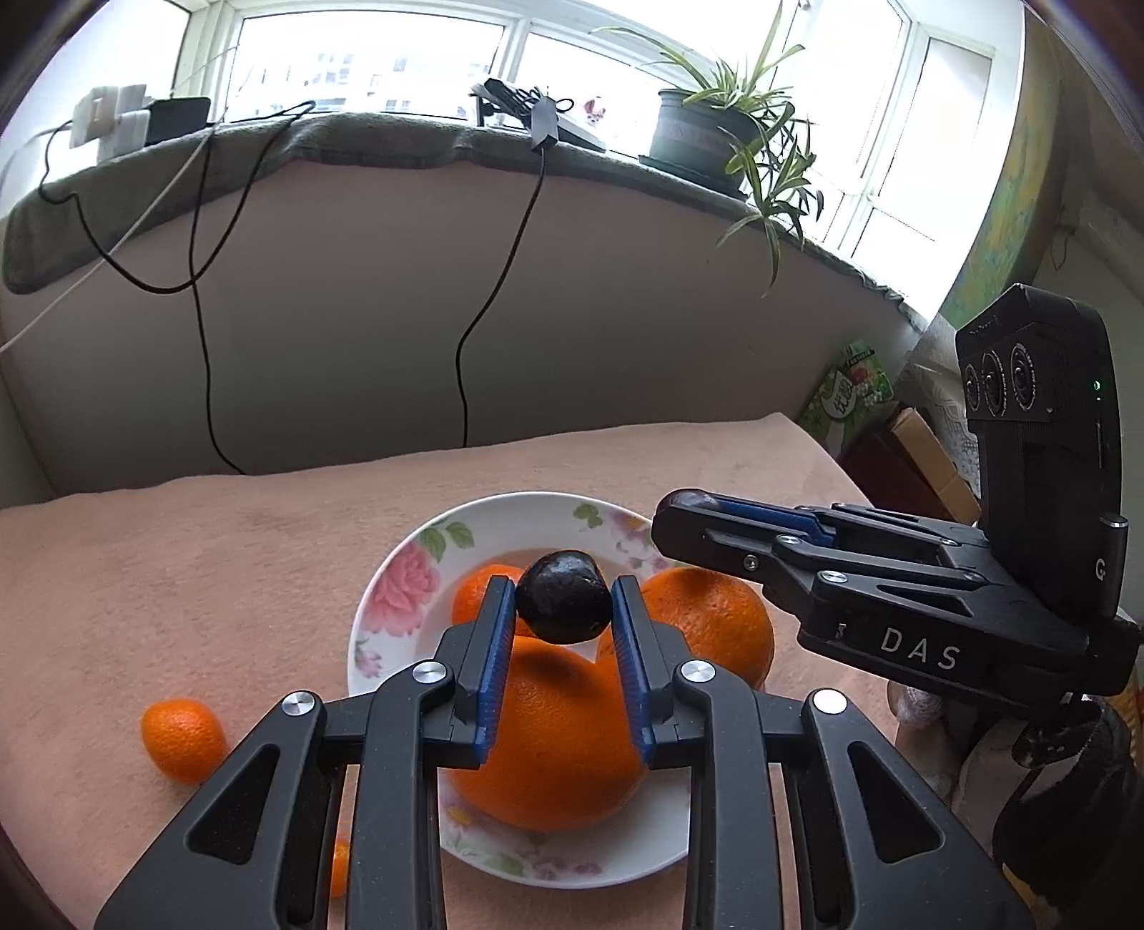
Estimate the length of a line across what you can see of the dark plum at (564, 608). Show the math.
True size: about 2.6 cm
Edges: (552, 552), (572, 643)
Apparent size = sqrt((572 - 552)^2 + (643 - 552)^2) = 93 px
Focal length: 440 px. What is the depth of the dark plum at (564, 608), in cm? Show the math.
Distance = focal length * true size / apparent size = 440 * 2.6 / 93 = 12.3 cm
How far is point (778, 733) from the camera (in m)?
0.06
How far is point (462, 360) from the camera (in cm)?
38.8
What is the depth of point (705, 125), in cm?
35.8
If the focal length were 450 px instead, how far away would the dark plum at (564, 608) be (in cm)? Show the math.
Distance = focal length * true size / apparent size = 450 * 2.6 / 93 = 12.6 cm
